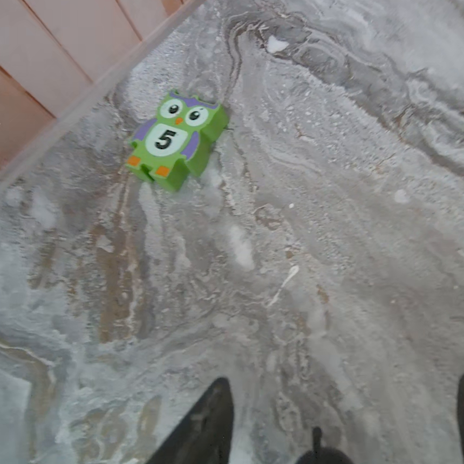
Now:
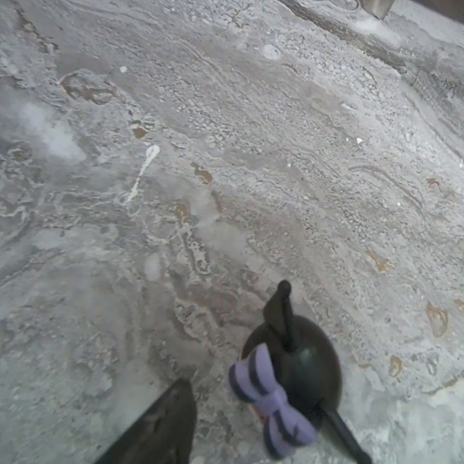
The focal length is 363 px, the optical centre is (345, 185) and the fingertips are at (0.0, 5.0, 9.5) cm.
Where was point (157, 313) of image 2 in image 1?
[265, 398]
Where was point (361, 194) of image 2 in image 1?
[458, 347]
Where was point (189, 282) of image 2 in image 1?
[291, 382]
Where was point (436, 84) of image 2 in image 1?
out of view
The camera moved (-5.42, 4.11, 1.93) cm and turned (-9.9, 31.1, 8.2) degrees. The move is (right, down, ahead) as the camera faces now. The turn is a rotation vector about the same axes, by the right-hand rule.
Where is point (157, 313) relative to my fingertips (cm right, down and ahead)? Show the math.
Same point in image 1: (265, 398)
Lens distortion: small
Corrected for the turn = (265, 398) rotated by (9.9, -31.1, -8.2) degrees = (64, 393)
Parallax in x = 64 − 157 = -93 px
Pixels from centre = 64 − 345 = -281 px
Depth = (focal length × move right − pixels from centre × move ahead) ÷ parallax = (363 × (-5.42) − (-281) × 1.93) ÷ (-93) = (-1967.46 − (-542.33)) ÷ (-93) = -1425.13 ÷ (-93) = 15.3 cm
Right of the camera ≈ -7.9 cm
Down from the camera ≈ 5.1 cm
Offset = (right, down, depth) − fingertips = (-7.9, 5.1, 15.3) − (0.0, 5.0, 9.5) = (-7.9, 0.1, 5.8) cm
Would closing now pinch that exact spot? no
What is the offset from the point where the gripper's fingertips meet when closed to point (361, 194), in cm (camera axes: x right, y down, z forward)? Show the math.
Same point in image 1: (458, 347)
Lens distortion: small
Corrected for the turn = (458, 347) rotated by (9.9, -31.1, -8.2) degrees = (271, 270)
Parallax in x = 271 − 361 = -90 px
Pixels from centre = 271 − 345 = -74 px
Depth = (focal length × move right − pixels from centre × move ahead) ÷ parallax = (363 × (-5.42) − (-74) × 1.93) ÷ (-90) = (-1967.46 − (-142.82)) ÷ (-90) = -1824.64 ÷ (-90) = 20.3 cm
Right of the camera = (x − centre x) × depth ÷ focal length = (361 − 345) × 20.3 ÷ 363 = 0.9 cm
Down from the camera = (y − centre y) × depth ÷ focal length = (194 − 185) × 20.3 ÷ 363 = 0.5 cm
Offset = (right, down, depth) − fingertips = (0.9, 0.5, 20.3) − (0.0, 5.0, 9.5) = (0.9, -4.5, 10.8) cm
Would closing now pinch that exact spot? no
